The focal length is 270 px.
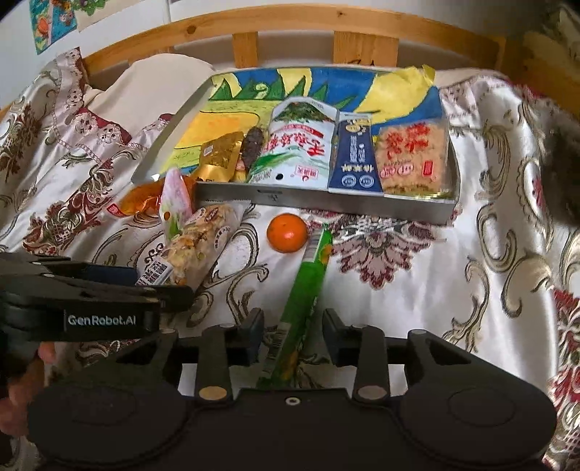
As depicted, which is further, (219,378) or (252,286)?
(252,286)

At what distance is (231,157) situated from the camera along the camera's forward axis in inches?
11.52

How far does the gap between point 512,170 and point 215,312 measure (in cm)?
27.9

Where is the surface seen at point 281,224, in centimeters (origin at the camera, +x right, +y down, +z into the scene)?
(-1.0, -2.1, 22.3)

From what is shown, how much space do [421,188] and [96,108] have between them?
0.537m

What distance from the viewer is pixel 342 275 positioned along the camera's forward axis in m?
0.188

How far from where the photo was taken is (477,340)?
0.160 m

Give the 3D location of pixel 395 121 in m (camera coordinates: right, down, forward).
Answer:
(0.130, -0.165, 0.302)

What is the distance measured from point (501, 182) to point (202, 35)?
21.49 inches

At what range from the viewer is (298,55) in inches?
16.71

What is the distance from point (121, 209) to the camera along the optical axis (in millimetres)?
239

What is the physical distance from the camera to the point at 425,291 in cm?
17.8

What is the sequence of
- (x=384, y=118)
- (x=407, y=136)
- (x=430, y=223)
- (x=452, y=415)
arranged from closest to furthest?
(x=452, y=415) → (x=430, y=223) → (x=407, y=136) → (x=384, y=118)

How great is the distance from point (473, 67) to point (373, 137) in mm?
357

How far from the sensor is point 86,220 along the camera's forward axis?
273 mm

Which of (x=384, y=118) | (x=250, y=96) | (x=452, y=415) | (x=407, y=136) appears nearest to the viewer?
(x=452, y=415)

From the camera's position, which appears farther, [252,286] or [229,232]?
[229,232]

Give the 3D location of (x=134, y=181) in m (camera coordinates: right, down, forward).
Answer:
(-0.195, -0.085, 0.285)

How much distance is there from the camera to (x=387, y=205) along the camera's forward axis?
0.722 feet

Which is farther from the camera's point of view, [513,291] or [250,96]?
[250,96]

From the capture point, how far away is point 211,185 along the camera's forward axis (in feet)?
0.809

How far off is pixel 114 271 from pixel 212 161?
17.3cm

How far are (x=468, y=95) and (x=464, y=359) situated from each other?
36.8 cm
